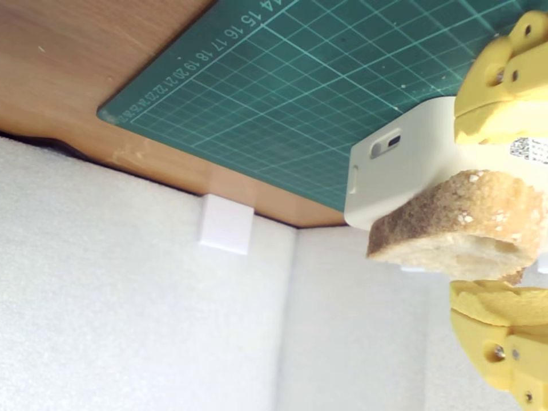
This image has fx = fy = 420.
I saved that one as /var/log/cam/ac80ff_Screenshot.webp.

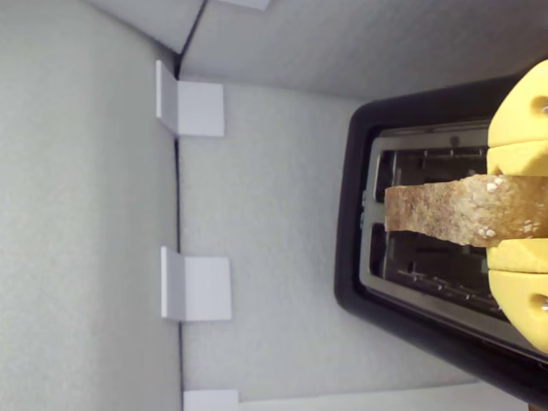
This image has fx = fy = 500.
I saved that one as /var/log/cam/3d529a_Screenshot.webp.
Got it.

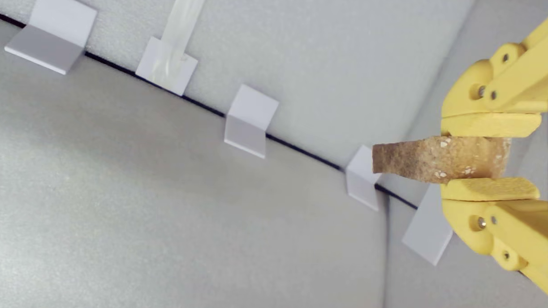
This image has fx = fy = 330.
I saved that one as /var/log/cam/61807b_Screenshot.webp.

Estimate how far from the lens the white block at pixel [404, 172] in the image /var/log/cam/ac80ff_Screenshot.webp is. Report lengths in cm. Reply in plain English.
Maybe 26.3 cm.
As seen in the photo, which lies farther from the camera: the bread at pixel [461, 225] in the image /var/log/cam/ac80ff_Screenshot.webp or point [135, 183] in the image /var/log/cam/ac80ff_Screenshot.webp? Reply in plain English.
Point [135, 183] in the image /var/log/cam/ac80ff_Screenshot.webp lies farther out.
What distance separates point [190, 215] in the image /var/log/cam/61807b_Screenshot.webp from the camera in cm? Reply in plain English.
Maybe 41.9 cm.
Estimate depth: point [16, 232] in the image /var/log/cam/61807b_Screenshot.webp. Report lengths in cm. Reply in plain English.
About 32.1 cm from the camera.
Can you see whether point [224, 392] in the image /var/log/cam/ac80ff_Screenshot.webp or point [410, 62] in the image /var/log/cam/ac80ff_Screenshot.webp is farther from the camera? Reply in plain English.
Point [224, 392] in the image /var/log/cam/ac80ff_Screenshot.webp.
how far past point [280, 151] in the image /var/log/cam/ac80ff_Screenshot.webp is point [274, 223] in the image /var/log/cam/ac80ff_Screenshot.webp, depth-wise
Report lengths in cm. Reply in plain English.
Something like 25.3 cm.
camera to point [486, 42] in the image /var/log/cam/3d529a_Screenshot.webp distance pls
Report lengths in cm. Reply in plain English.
61.3 cm, roughly.
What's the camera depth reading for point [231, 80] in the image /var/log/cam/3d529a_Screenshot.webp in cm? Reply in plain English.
Close to 63.6 cm.
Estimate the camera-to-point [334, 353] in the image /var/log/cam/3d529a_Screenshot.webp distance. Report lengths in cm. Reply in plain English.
59.4 cm from the camera.
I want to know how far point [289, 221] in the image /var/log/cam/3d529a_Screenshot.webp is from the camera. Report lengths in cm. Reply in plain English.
About 61.3 cm from the camera.
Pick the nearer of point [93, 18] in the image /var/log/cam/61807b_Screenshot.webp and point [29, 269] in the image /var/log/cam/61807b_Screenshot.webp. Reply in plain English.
The closer one is point [29, 269] in the image /var/log/cam/61807b_Screenshot.webp.
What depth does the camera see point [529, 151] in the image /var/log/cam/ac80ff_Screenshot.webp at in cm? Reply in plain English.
Close to 25.5 cm.
